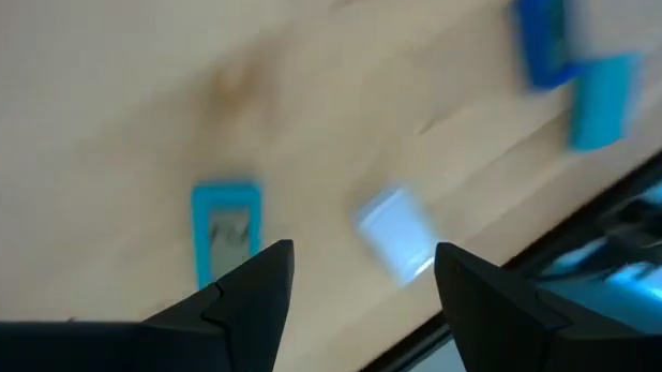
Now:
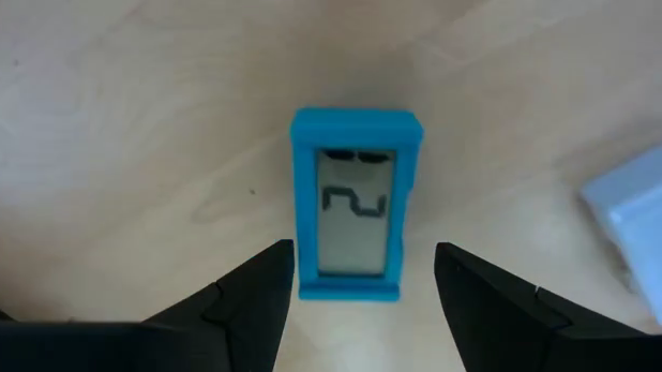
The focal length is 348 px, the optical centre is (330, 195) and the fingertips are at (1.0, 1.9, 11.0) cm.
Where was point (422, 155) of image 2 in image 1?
[267, 201]
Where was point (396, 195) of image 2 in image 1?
[252, 226]
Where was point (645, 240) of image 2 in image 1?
[383, 233]
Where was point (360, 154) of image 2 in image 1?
[231, 206]
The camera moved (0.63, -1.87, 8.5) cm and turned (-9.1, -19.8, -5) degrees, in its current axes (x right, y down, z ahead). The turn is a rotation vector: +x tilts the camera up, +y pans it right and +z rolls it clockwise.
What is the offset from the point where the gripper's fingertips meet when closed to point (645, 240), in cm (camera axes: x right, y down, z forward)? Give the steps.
Same point in image 1: (383, 233)
Lens distortion: small
With the camera's turn undone = (383, 233) rotated by (9.1, 19.8, 5) degrees = (516, 189)
Disparity in x = 516 - 645 = -129 px
Pixels from centre = 516 - 330 = 186 px
Depth = (focal length * move right - pixels from centre * move ahead) / disparity = (348 * 0.63 - 186 * 8.5) / (-129) = (219.24 - 1581) / (-129) = -1361.76 / (-129) = 10.6 cm
Right of the camera = (x - centre x) * depth / focal length = (645 - 330) * 10.6 / 348 = 9.6 cm
Down from the camera = (y - centre y) * depth / focal length = (240 - 195) * 10.6 / 348 = 1.4 cm
Offset = (right, down, depth) - fingertips = (9.6, 1.4, 10.6) - (1.0, 1.9, 11.0) = (8.6, -0.5, -0.4) cm
Would closing now pinch that exact spot? no
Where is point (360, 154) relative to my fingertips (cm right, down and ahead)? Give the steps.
Same point in image 1: (231, 206)
Lens distortion: small, but the shift is too small to rely on once the turn is undone
Estimated depth: about 9.6 cm
Right of the camera = (x - centre x) * depth / focal length = (360 - 330) * 9.6 / 348 = 0.8 cm
Down from the camera = (y - centre y) * depth / focal length = (154 - 195) * 9.6 / 348 = -1.1 cm
Offset = (right, down, depth) - fingertips = (0.8, -1.1, 9.6) - (1.0, 1.9, 11.0) = (-0.2, -3.0, -1.4) cm
Would closing now pinch that exact spot? no
